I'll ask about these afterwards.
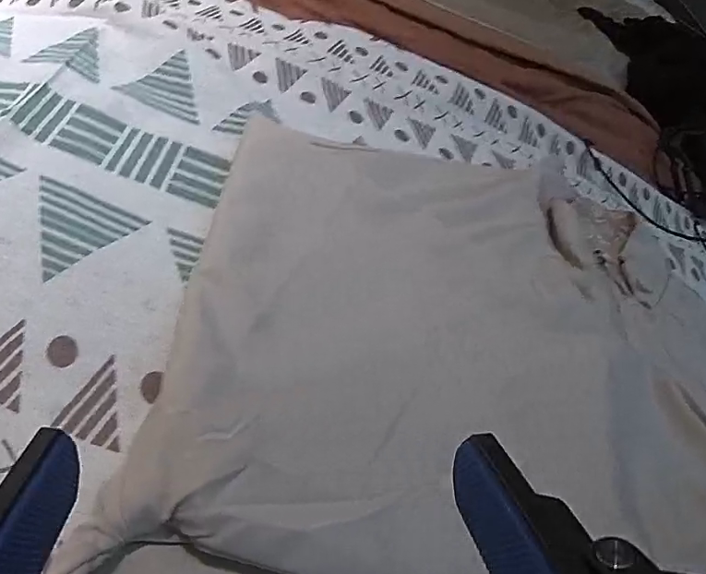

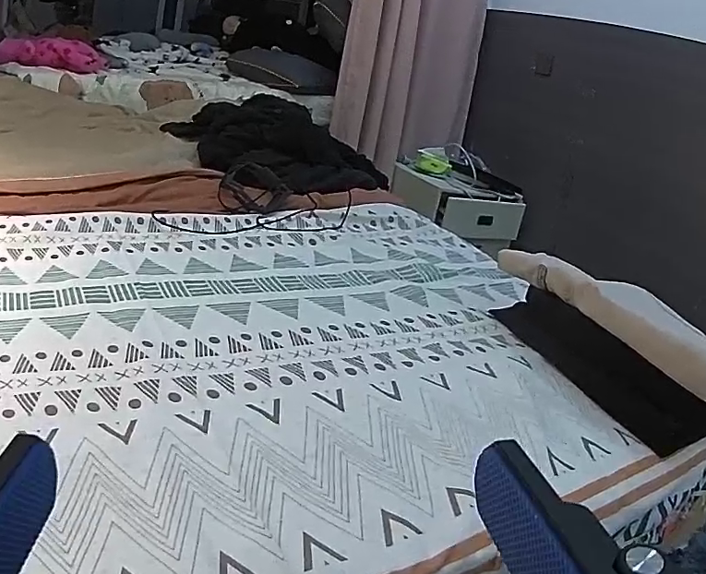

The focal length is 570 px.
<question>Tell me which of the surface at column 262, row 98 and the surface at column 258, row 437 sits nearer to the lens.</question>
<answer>the surface at column 258, row 437</answer>
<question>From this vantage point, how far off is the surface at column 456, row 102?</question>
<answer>2223 millimetres</answer>
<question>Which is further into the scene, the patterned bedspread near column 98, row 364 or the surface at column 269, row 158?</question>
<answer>the surface at column 269, row 158</answer>
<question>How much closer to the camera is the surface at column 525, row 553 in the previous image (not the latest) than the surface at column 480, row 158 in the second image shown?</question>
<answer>2255 millimetres</answer>
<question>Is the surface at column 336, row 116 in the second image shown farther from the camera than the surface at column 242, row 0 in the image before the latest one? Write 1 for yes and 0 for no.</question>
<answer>1</answer>
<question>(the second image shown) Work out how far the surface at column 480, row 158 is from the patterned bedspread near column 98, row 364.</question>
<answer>2044 millimetres</answer>
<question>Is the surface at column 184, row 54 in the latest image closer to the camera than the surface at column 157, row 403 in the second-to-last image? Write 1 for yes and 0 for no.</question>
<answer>0</answer>
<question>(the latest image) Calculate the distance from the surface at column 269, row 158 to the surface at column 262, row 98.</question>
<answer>288 millimetres</answer>
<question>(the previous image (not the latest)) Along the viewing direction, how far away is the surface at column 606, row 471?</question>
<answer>315 millimetres</answer>
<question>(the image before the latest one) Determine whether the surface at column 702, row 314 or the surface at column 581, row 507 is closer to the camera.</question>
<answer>the surface at column 581, row 507</answer>
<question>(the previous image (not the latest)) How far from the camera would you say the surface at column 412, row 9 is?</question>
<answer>675 millimetres</answer>
